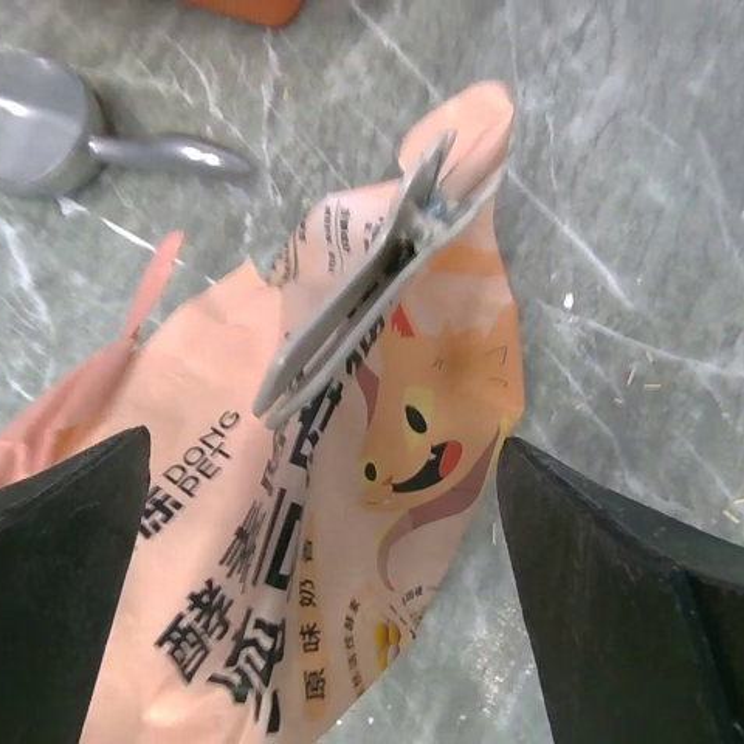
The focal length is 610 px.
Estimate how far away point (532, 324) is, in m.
0.320
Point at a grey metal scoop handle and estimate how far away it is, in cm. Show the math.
Pixel: (171, 154)
Opposite edges: (168, 170), (171, 133)
Size in the image = √((171 − 168)² + (170 − 133)²) = 37 px
Real size ≈ 1.8 cm
Depth = focal length × real size ÷ size in the image = 610 × 1.8 ÷ 37 = 29.7 cm
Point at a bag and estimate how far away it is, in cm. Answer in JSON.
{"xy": [298, 543], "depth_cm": 15.5}
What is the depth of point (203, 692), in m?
0.155
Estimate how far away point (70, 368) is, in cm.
34.5
